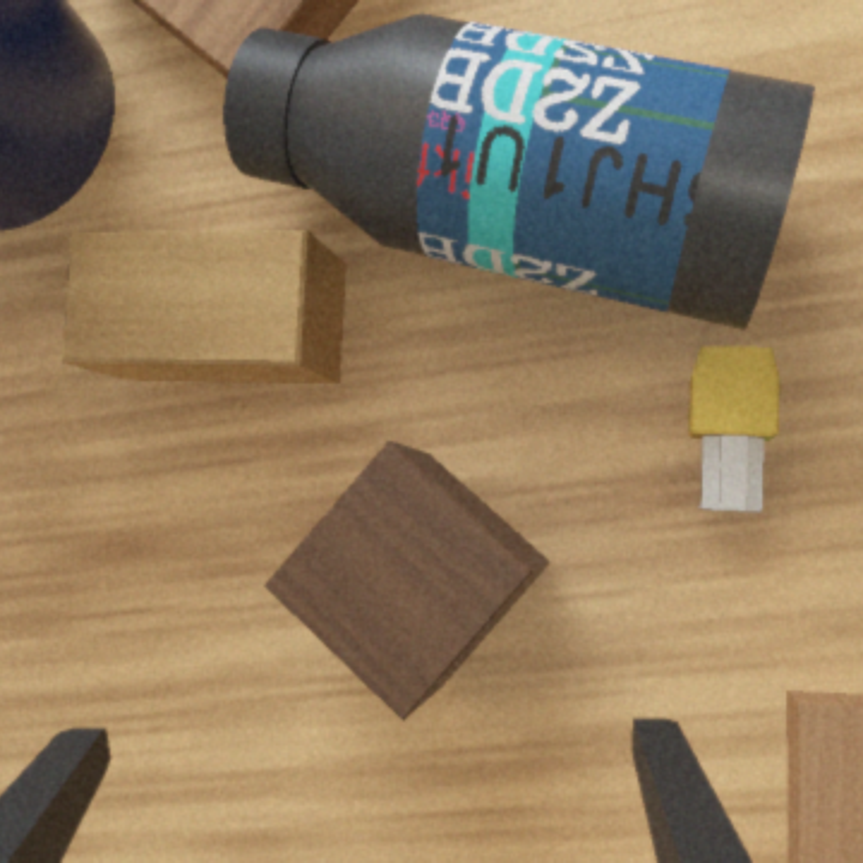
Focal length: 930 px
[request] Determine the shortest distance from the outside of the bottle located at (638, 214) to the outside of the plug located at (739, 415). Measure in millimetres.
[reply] 4
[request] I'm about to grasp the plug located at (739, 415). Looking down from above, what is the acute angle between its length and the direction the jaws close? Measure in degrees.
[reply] 86
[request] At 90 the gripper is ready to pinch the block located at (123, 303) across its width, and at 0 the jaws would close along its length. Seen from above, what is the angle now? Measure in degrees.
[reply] 3
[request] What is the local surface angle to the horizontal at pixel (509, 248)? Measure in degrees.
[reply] 65
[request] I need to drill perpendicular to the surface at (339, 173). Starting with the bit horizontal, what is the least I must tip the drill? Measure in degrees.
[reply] 37
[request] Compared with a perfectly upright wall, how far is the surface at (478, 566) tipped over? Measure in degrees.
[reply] 90
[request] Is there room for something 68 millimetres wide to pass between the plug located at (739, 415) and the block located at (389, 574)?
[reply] no
